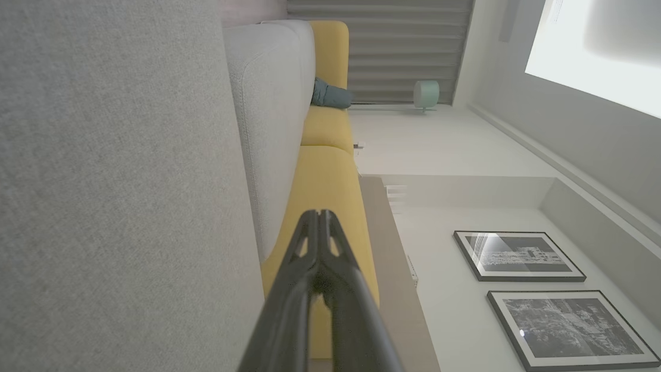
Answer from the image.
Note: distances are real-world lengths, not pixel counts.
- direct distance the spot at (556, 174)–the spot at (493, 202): 19.4 in.
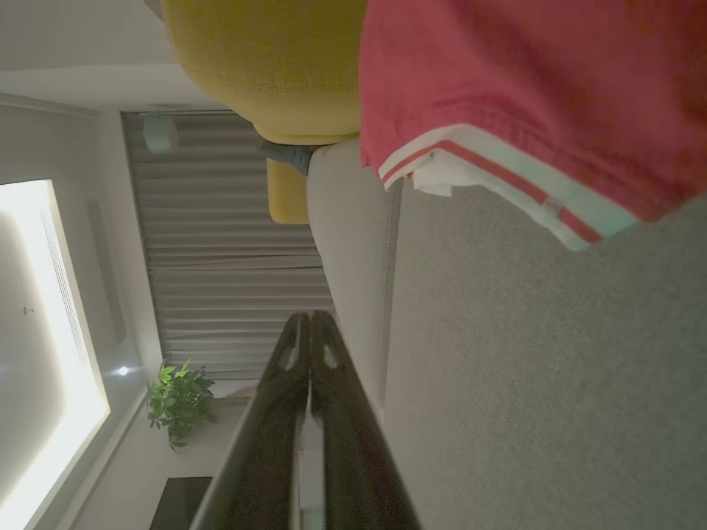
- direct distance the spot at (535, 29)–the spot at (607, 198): 2.1 in.
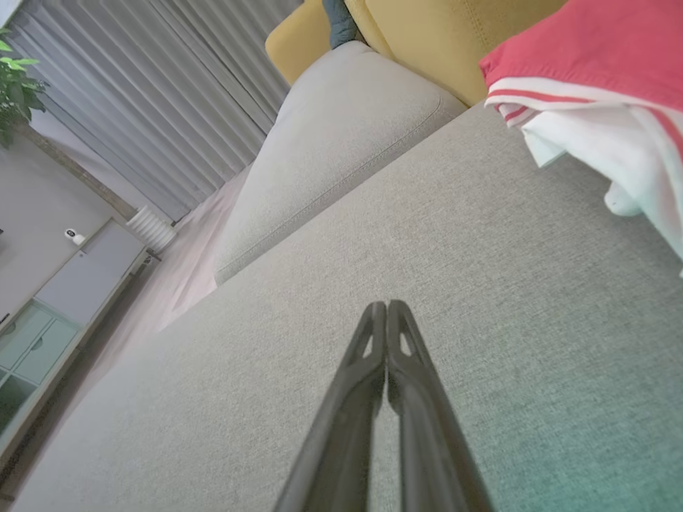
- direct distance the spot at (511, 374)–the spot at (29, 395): 100.7 in.
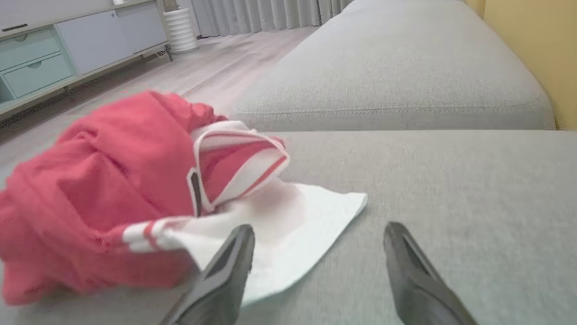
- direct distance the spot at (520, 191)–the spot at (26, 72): 98.3 in.
